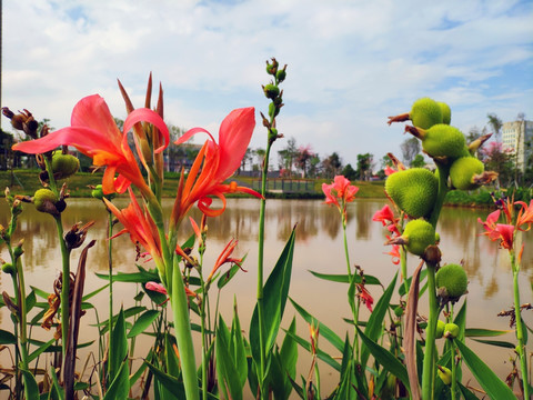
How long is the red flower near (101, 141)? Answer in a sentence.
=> The length of the red flower near (101, 141) is about 7.6 cm.
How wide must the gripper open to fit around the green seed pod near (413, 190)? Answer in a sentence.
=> In reality, the green seed pod near (413, 190) is 2.5 cm wide.
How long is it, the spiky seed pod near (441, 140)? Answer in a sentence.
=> The estimated length of the spiky seed pod near (441, 140) is 3.5 cm.
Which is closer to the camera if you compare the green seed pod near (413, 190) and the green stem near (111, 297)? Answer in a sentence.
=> Measured from the camera, the closer of the green seed pod near (413, 190) and the green stem near (111, 297) is the green seed pod.
